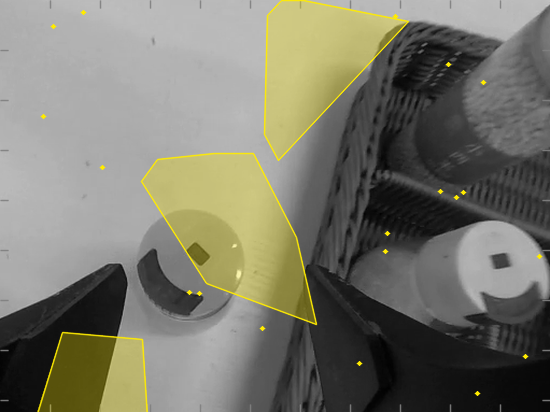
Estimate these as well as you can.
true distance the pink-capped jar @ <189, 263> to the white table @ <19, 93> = 8.5 inches
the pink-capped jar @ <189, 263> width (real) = 1.8 inches
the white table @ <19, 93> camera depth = 12.0 inches
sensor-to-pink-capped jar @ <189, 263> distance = 7.1 inches
